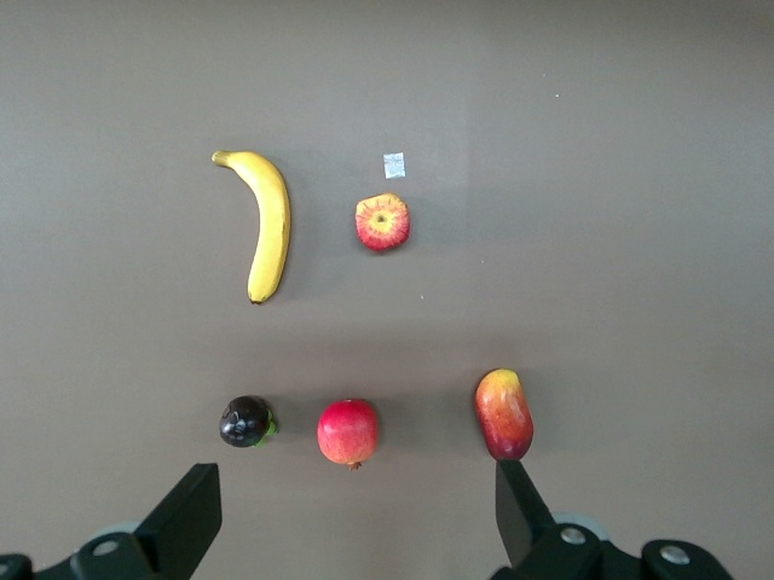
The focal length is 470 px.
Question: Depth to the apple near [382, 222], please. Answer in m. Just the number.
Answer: 0.539

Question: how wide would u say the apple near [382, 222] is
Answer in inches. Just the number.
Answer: 2.5

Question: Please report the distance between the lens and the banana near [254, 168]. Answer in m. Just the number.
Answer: 0.556

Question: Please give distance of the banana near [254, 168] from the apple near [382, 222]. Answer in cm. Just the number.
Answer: 16.8

